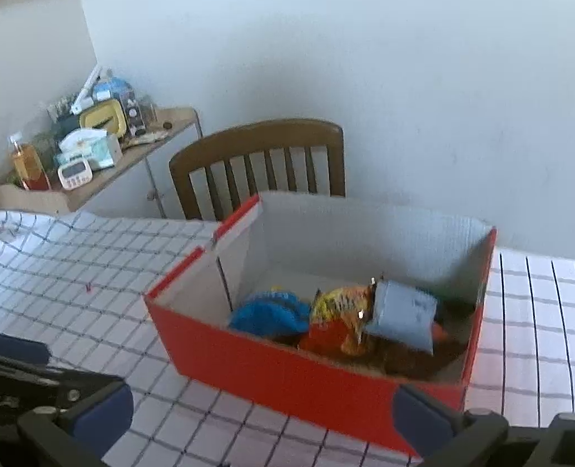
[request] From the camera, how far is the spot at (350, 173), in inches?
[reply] The camera is 49.8 inches from the spot at (350, 173).
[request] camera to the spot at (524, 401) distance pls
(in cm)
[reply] It's roughly 31.9 centimeters from the lens.
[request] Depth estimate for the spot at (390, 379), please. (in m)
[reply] About 0.245 meters.
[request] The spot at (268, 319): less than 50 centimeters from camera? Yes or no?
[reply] yes
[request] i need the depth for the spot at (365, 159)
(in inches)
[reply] The spot at (365, 159) sits about 48.2 inches away.
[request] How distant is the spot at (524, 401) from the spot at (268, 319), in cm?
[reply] That's roughly 26.2 centimeters.
